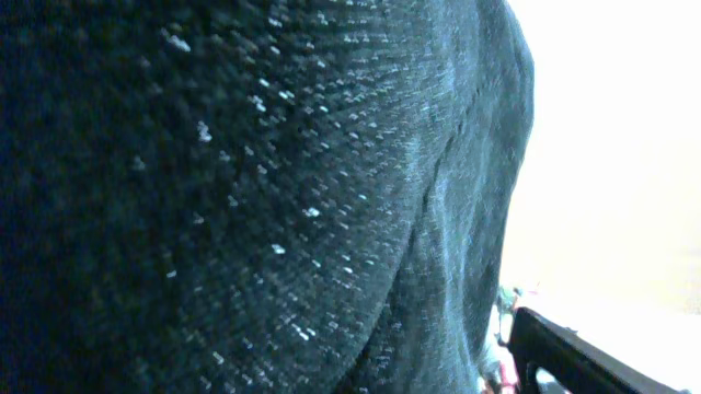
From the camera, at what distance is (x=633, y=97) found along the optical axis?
0.673 m

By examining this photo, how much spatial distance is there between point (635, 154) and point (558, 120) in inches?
6.34

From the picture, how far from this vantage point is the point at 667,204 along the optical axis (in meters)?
0.712

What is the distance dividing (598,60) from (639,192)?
0.923 feet

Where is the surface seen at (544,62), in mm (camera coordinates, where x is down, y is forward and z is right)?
(-269, 702, 386)

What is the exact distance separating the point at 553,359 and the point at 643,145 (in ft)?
2.711

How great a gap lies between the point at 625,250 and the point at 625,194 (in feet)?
0.425

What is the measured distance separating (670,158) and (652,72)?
0.561ft

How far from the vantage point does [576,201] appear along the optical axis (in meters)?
0.769

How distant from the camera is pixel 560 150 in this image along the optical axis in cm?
74.6

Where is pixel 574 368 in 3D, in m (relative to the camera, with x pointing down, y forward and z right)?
(0.033, 0.068, 0.043)

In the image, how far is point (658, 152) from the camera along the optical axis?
688 mm

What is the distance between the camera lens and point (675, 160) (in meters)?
0.684

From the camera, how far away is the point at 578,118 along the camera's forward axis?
0.714 m

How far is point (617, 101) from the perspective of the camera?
2.240 ft

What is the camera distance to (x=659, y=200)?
2.344ft

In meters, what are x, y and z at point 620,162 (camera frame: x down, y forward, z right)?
(-0.072, 0.715, 0.548)
